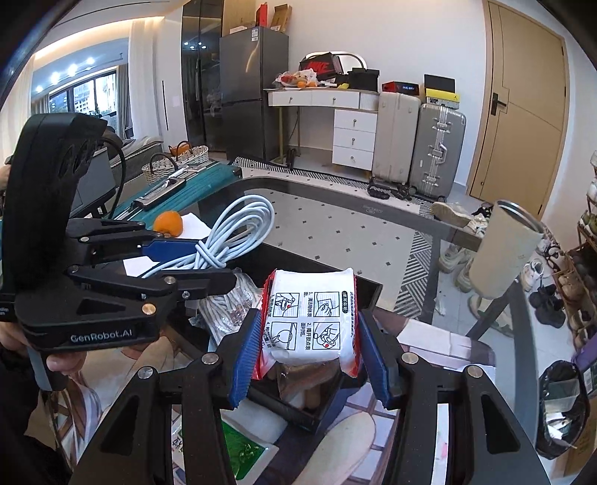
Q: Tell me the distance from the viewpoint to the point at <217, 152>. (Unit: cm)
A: ~237.2 centimetres
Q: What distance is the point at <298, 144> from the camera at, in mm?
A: ~2249 millimetres
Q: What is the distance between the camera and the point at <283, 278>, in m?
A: ~0.123 metres
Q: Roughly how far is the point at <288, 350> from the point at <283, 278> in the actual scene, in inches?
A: ~1.6 inches
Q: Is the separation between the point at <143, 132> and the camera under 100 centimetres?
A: no
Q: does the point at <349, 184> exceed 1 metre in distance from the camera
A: yes
